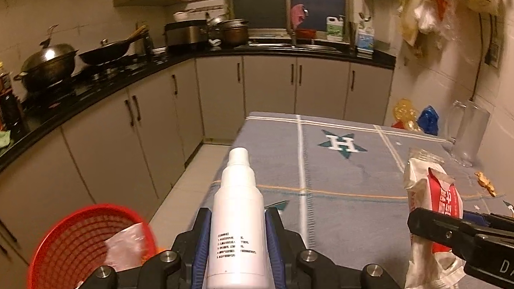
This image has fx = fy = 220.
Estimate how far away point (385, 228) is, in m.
0.233
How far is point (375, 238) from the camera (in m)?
0.222
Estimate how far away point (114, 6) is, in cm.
112.9
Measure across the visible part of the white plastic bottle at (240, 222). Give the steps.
Physical span: about 2.7 cm
Opposite edges: (211, 224), (264, 222)
Span in pixels = sqrt((264 - 211)^2 + (224 - 222)^2) = 53 px
